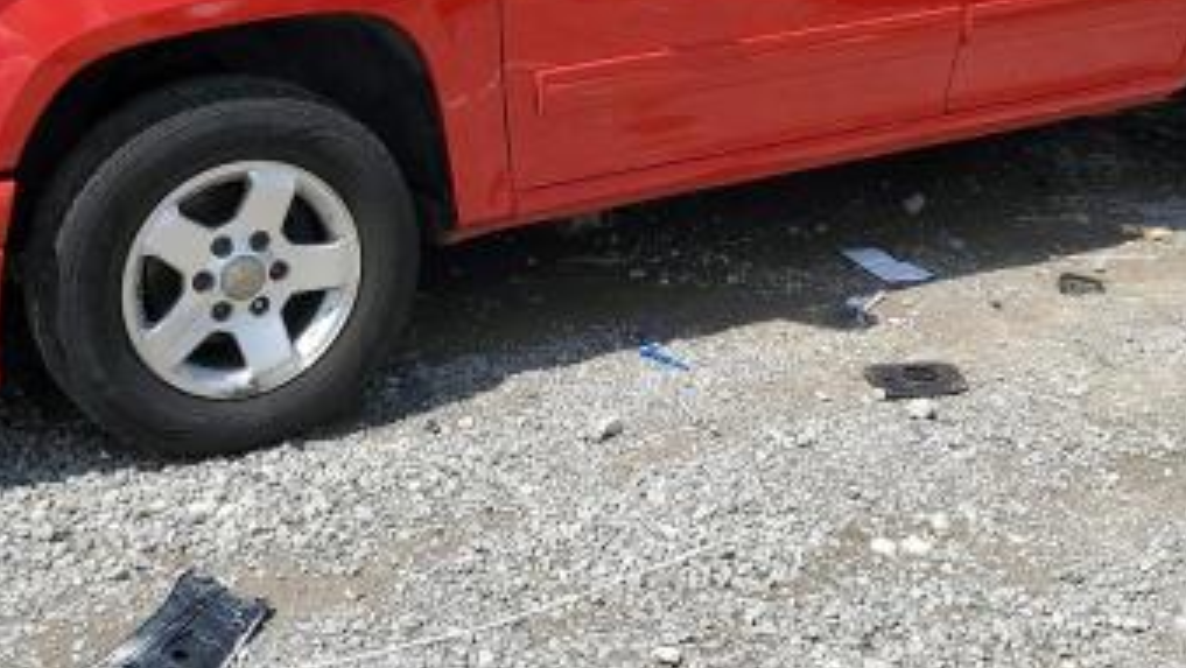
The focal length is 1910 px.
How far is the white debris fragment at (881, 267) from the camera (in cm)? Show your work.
Endpoints: (843, 250), (923, 283)
True size ≈ 23.7 cm
Apparent size = sqrt((923 - 843)^2 + (283 - 250)^2) = 87 px
Distance from the camera = focal length * true size / apparent size = 1910 * 23.7 / 87 = 520.3 cm
